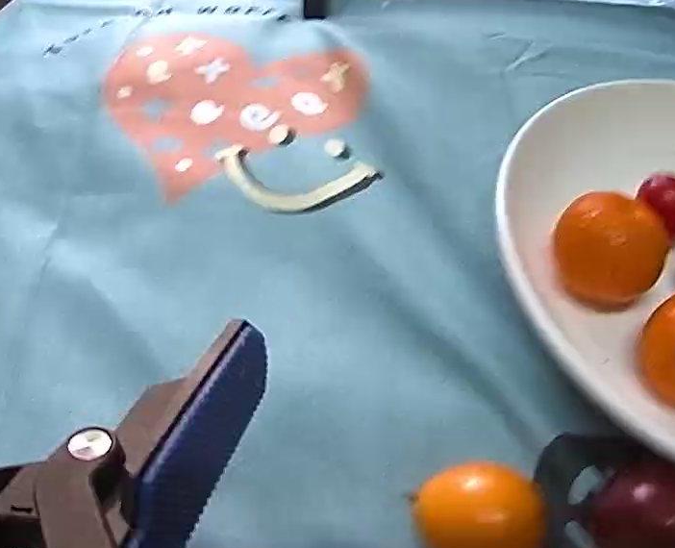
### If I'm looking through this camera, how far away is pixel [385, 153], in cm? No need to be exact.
29 centimetres

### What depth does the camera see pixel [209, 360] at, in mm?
107 millimetres

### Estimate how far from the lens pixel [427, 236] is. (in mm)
257 millimetres

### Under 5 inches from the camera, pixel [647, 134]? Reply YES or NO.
NO

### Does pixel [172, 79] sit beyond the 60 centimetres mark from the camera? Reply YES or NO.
NO

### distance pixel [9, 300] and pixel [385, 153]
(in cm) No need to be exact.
20 centimetres

